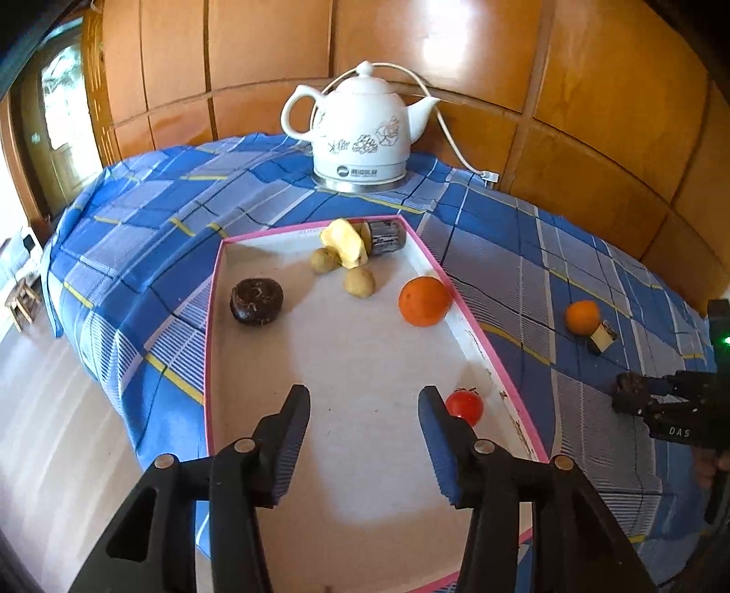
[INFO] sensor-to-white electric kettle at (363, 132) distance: 31 centimetres
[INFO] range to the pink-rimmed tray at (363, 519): 13 centimetres
